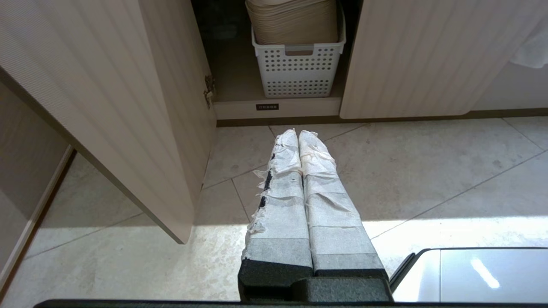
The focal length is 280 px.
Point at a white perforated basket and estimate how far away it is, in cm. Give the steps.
Pixel: (297, 66)
Edges: (259, 68), (342, 51)
Span in the image = √((342 − 259)² + (68 − 51)²) = 85 px
Physical span ≈ 23.8 cm
Distance from the camera = focal length × physical span / span in the image = 280 × 23.8 / 85 = 78.4 cm
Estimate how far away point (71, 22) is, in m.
0.329
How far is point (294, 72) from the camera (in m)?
0.828
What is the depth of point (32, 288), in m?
0.685
